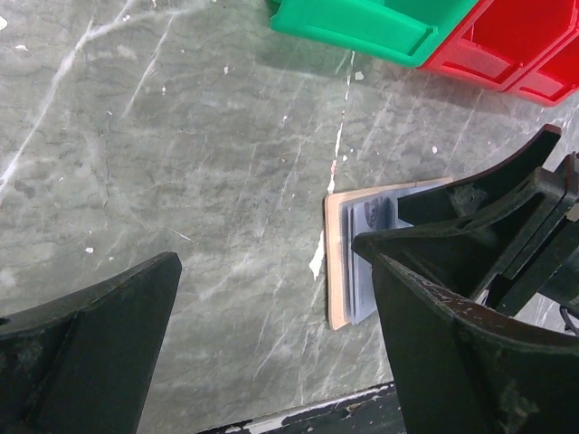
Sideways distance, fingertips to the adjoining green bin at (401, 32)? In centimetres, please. Seen from the wrist camera, the adjoining green bin is offset from the fingertips by 7 centimeters right.
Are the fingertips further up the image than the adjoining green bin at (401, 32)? No.
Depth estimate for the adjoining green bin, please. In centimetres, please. The depth at the adjoining green bin is 22 centimeters.
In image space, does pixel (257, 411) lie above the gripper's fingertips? No.
